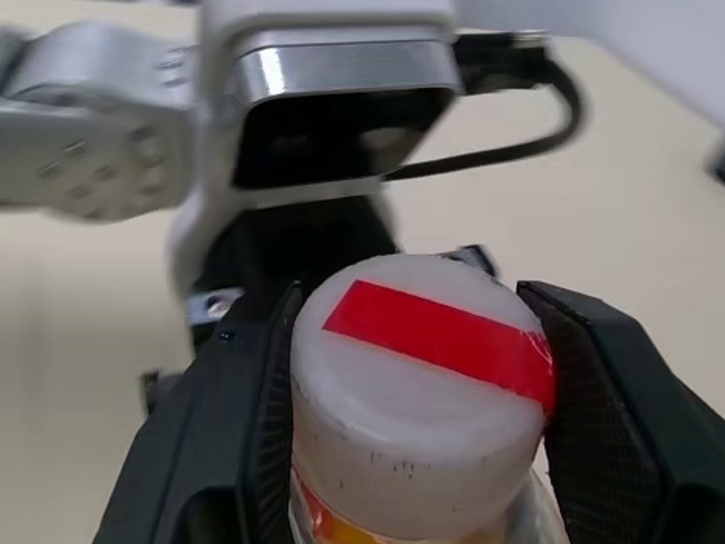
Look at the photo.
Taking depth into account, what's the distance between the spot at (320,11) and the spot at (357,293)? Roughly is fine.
2 in
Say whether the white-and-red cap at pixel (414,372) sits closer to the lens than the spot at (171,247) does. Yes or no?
yes
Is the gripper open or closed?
Closed around an object.
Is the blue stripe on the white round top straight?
The stripe on the white round top is straight, but it is red, not blue.
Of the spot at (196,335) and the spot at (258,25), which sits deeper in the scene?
the spot at (196,335)
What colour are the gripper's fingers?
The gripper's fingers are black.
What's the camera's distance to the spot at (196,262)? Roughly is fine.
7 in
